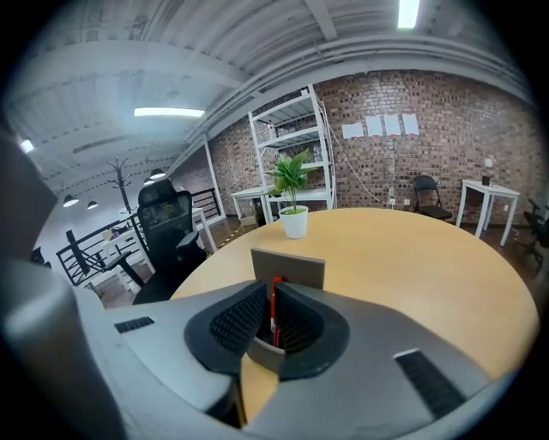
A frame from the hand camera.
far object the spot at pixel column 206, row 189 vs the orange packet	Not found.
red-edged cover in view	No.
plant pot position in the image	column 293, row 221
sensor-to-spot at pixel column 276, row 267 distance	11.9 cm.
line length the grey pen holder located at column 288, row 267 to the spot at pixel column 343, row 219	48.0 cm.
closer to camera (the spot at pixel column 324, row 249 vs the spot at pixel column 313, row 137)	The spot at pixel column 324, row 249.
